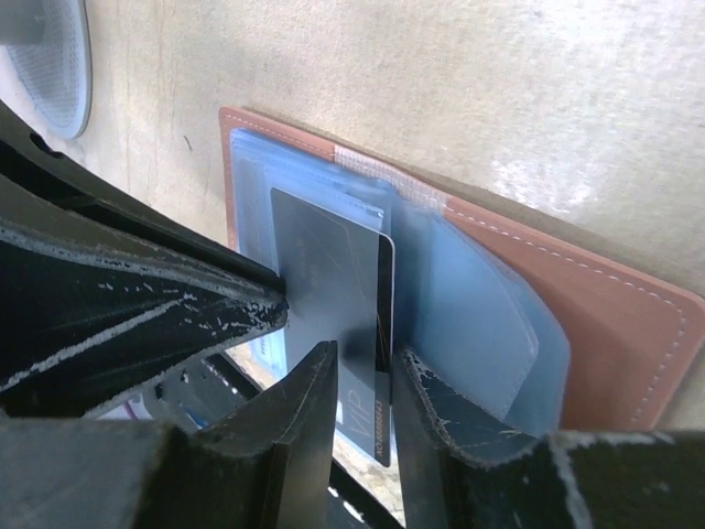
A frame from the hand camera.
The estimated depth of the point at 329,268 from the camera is 148 millimeters.
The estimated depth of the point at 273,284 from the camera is 163 millimeters.
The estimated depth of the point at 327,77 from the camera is 139 millimeters.
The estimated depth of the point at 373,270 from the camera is 136 millimeters.
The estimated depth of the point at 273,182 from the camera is 159 millimeters.
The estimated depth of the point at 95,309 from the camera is 128 millimeters.
